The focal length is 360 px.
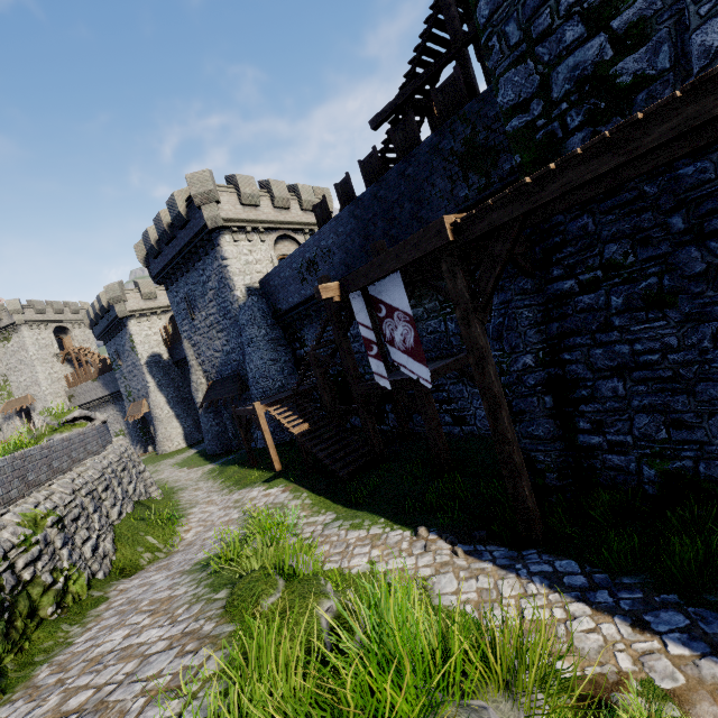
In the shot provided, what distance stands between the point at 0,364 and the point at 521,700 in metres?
68.8

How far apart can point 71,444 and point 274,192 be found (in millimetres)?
19093

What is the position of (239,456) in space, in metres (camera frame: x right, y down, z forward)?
(-7.27, 5.90, 21.84)

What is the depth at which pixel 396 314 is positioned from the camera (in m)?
8.34

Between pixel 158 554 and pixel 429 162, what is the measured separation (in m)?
15.0

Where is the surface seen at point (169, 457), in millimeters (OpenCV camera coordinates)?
(-17031, 8844, 32344)

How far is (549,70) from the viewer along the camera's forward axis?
22.4ft

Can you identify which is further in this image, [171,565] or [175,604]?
[171,565]

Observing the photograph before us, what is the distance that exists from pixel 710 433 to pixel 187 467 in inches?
1078

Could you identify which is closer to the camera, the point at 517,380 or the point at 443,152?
the point at 517,380

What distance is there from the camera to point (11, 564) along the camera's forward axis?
6387 millimetres

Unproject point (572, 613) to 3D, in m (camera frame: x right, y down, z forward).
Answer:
(2.92, 3.47, 4.90)

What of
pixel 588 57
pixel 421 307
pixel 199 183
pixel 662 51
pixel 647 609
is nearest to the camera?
pixel 647 609

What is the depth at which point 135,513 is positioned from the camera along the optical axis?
1270 cm

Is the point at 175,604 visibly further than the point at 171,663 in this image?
Yes

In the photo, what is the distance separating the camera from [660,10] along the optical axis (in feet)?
17.9

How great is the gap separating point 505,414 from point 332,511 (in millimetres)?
6343

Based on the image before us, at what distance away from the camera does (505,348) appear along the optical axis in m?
7.96

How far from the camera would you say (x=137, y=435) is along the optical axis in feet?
136

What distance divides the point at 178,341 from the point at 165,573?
3048cm

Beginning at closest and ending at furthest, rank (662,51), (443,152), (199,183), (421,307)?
(662,51) < (443,152) < (421,307) < (199,183)

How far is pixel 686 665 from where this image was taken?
391 centimetres

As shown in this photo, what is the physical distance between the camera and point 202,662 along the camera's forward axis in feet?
11.5
